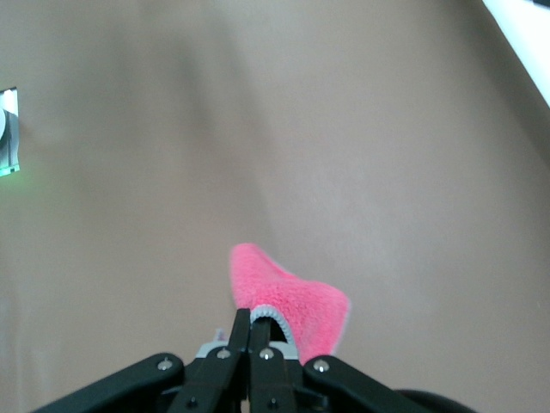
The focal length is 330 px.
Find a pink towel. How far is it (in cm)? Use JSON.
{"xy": [310, 310], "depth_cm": 18.0}
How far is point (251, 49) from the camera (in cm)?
65.7
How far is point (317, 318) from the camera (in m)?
0.180
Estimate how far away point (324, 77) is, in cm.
61.8
